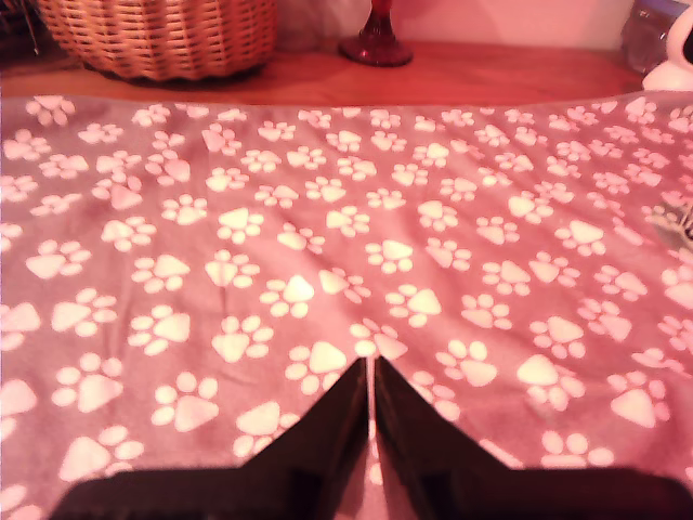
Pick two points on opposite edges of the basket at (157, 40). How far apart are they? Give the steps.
Physical span ≈ 20.4 cm
Edges: (55, 40), (275, 40)
Span in pixels = 275 − 55 = 220 px
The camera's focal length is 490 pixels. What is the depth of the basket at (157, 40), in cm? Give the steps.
Distance = focal length × physical span / span in pixels = 490 × 20.4 / 220 = 45.4 cm
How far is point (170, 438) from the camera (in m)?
0.221
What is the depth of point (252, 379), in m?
0.246
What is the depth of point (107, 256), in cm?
30.0
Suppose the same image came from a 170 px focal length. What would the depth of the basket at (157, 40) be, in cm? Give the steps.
Distance = focal length × physical span / span in pixels = 170 × 20.4 / 220 = 15.8 cm
